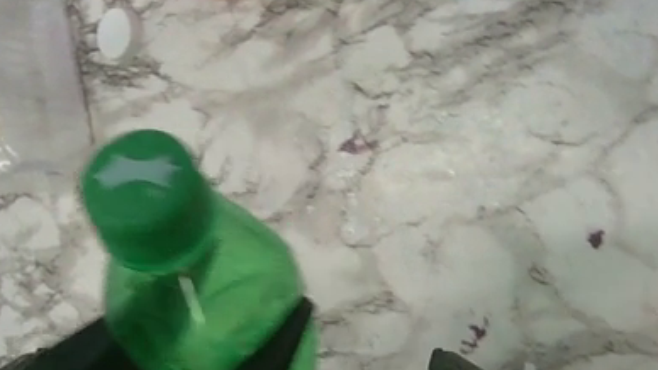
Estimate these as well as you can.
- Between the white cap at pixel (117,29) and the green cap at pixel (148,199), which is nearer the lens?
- the green cap
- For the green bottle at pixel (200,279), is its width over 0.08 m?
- no
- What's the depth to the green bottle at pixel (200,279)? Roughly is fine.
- 0.19 m
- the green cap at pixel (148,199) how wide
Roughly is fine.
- 0.03 m
